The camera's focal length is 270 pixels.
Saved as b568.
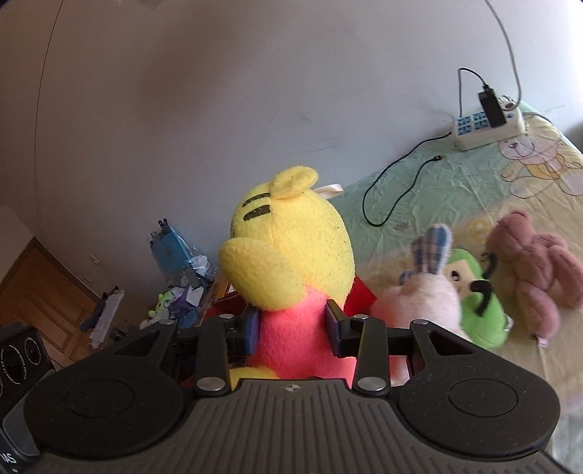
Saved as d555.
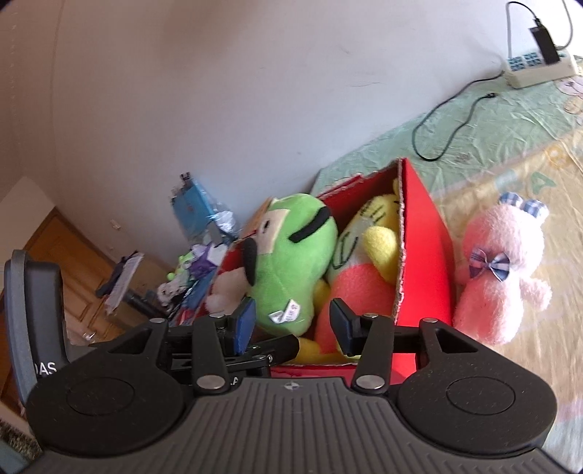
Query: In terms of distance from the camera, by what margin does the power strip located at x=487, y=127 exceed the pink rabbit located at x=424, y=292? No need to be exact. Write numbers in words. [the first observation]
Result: Seven inches.
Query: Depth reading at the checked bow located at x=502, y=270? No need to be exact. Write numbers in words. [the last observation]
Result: Six inches.
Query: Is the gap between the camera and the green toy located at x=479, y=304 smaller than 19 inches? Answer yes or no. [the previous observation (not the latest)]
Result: Yes.
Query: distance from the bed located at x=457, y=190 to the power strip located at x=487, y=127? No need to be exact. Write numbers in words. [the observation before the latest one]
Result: Six inches.
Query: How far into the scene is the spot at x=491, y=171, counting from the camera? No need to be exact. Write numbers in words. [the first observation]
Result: Fifteen inches.
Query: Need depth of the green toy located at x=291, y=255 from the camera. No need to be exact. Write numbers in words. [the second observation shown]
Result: Eight inches.
